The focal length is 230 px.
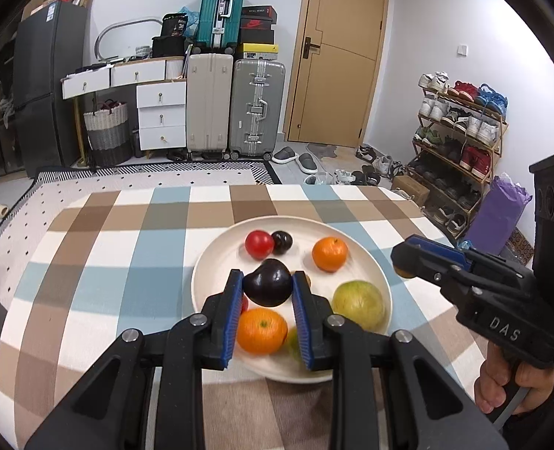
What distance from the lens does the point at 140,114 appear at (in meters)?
1.51

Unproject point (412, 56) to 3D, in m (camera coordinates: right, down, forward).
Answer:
(1.748, -2.088, 1.864)

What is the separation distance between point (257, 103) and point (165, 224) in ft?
5.71

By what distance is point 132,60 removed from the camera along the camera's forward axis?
1257 millimetres

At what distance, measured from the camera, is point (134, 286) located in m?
0.25

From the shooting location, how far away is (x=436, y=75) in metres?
1.37

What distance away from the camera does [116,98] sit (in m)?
1.58

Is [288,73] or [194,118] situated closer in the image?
[194,118]

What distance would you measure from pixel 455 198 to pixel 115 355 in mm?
2046

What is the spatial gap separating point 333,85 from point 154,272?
10.451 feet

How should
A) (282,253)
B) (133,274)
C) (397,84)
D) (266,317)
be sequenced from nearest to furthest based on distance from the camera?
(266,317) → (133,274) → (282,253) → (397,84)

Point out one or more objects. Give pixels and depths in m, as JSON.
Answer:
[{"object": "white plate", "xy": [214, 262], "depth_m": 0.284}, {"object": "dark plum", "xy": [267, 287], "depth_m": 0.115}]

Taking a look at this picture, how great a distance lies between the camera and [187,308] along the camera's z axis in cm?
24.2

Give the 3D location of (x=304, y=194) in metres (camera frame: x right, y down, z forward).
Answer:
(0.061, -0.068, 0.498)

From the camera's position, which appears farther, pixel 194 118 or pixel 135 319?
pixel 194 118

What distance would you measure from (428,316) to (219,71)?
1955mm

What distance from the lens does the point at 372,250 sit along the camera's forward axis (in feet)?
1.25

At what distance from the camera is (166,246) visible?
0.31 meters
